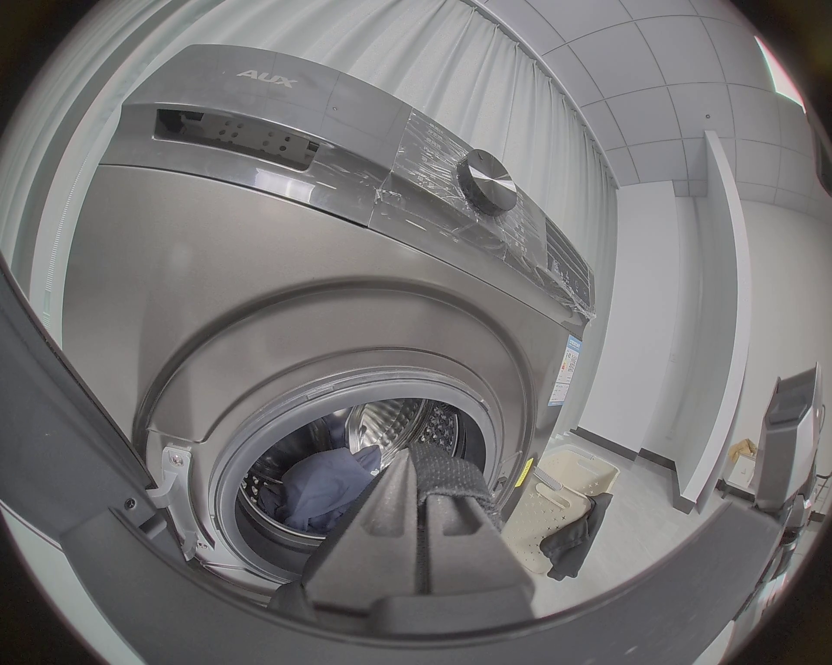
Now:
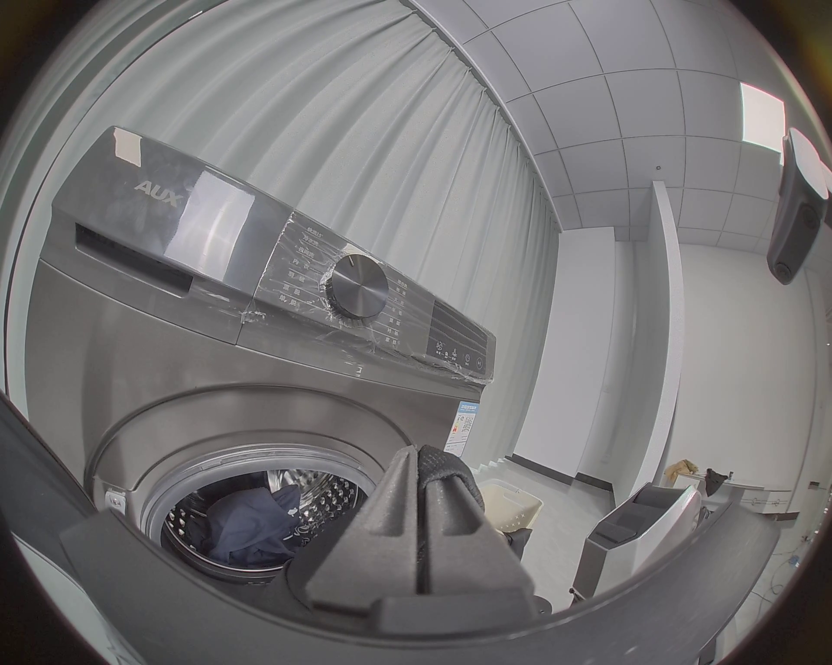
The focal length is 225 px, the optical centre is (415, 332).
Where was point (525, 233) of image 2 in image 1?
[583, 188]
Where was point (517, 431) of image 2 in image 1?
[582, 403]
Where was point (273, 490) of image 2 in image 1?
[353, 451]
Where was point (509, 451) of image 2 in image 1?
[574, 424]
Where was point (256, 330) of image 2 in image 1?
[390, 213]
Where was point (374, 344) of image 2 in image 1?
[506, 247]
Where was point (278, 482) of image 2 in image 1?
[358, 442]
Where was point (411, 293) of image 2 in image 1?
[527, 204]
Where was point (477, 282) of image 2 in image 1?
hidden
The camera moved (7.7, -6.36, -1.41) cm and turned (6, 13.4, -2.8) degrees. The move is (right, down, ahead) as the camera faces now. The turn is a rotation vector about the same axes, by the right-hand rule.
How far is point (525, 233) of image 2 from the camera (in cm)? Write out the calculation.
Same point in image 1: (583, 188)
Lens distortion: too large to triangulate
Depth by eye ≈ 168.6 cm
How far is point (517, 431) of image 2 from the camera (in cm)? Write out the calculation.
Same point in image 1: (582, 403)
Lens distortion: too large to triangulate
Depth by eye ≈ 205.6 cm
